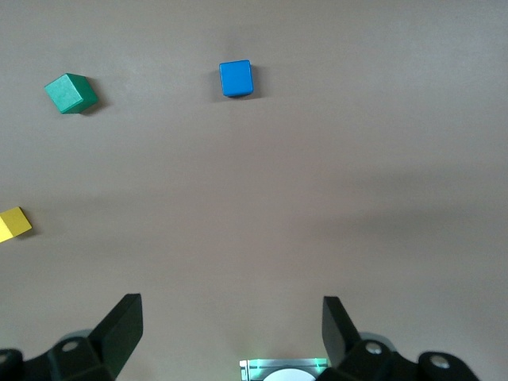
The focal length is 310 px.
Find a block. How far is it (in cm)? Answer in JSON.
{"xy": [71, 93], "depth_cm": 50.2}
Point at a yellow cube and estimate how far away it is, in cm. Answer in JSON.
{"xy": [14, 224], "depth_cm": 59.0}
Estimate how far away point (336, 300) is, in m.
0.139
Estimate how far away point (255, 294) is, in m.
0.645
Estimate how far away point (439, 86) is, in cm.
53.1
